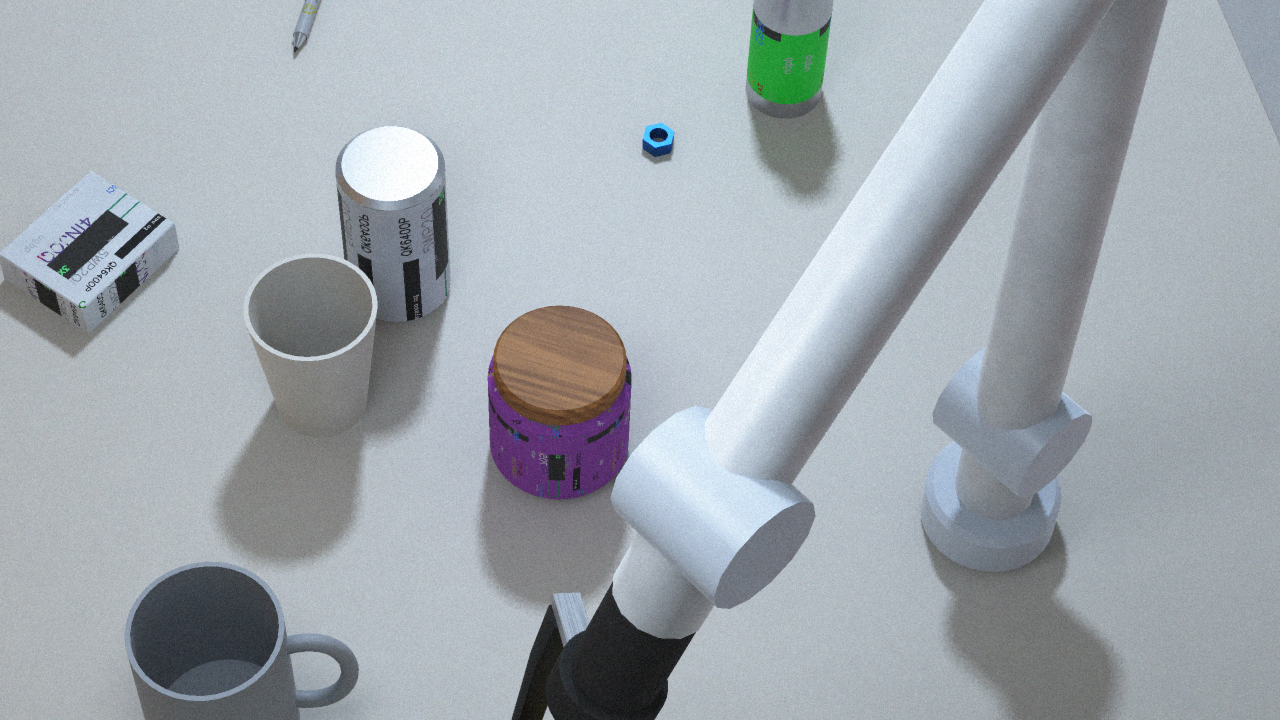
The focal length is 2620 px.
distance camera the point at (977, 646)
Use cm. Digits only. 154
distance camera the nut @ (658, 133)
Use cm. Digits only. 175
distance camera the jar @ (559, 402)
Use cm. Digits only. 151
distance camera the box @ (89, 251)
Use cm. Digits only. 165
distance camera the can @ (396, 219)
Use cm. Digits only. 157
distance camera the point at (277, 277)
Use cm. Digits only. 156
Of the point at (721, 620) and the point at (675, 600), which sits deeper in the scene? point at (721, 620)
